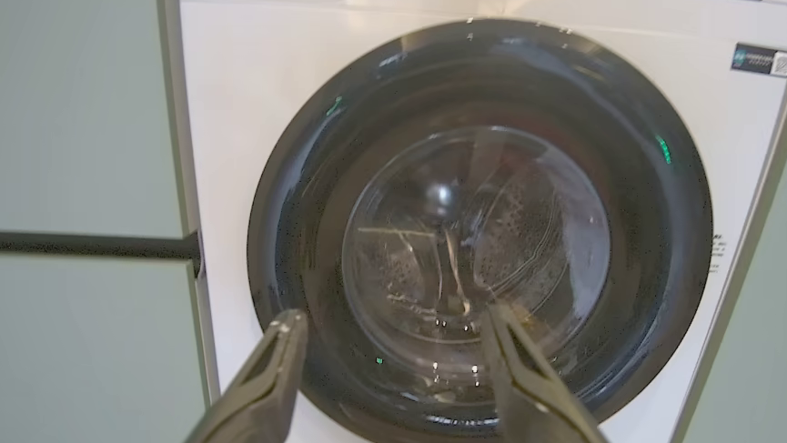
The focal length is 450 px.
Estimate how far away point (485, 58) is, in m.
0.407
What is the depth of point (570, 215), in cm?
50.2
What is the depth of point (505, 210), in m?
0.504
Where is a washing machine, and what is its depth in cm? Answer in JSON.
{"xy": [482, 115], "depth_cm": 44.6}
